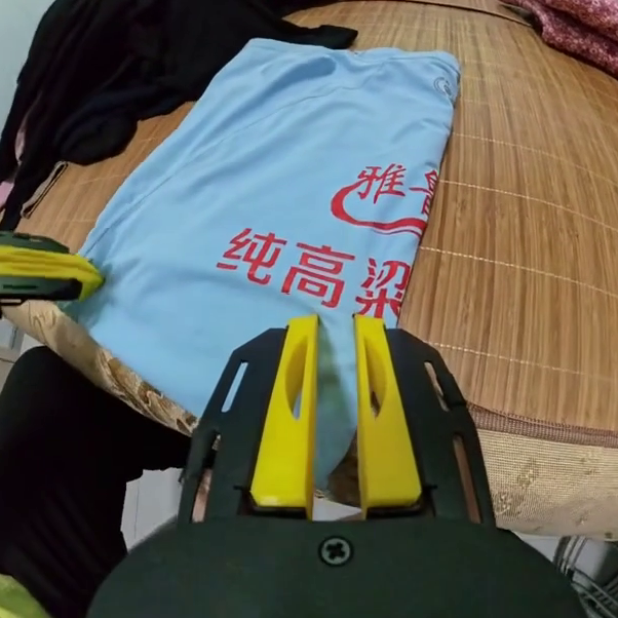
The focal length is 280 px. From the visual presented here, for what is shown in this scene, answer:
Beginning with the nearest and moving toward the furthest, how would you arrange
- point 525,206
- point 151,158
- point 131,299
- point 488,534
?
point 488,534, point 525,206, point 131,299, point 151,158

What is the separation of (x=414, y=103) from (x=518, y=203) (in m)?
0.17

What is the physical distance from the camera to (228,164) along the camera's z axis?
0.954ft

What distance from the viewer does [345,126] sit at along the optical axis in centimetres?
27.4

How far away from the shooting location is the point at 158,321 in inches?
9.55

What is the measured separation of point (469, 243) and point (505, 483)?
19.6 centimetres

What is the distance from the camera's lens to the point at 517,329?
0.18m

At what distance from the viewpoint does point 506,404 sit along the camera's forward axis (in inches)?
6.53

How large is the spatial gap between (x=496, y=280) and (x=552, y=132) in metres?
0.25

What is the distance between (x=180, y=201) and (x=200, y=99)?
0.22 m

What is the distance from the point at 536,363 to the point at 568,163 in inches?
9.80

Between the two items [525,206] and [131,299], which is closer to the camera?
[525,206]

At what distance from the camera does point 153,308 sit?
9.77 inches

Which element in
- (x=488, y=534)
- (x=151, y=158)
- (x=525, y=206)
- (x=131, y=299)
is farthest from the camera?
(x=151, y=158)

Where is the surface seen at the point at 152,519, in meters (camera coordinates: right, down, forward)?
(-0.647, 0.801, 0.841)

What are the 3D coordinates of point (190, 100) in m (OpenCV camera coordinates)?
(-0.214, -0.363, 0.405)

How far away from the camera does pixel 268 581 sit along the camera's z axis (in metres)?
0.04

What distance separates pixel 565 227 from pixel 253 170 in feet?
1.03

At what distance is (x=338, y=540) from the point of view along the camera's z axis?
43mm

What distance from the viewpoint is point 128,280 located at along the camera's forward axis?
0.27m

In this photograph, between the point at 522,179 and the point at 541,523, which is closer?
the point at 541,523

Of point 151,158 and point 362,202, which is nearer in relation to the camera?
point 362,202

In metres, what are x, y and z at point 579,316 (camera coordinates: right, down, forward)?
(0.222, 0.001, 0.168)
